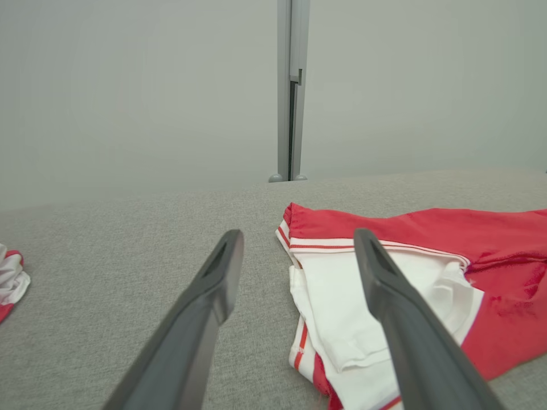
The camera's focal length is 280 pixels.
which farther pixel (368, 333) vs pixel (420, 225) ... pixel (420, 225)
camera range gap pixel (135, 227) over pixel (262, 255) (meters) ... 0.06
pixel (18, 278) z distance from camera (meters) ... 0.25
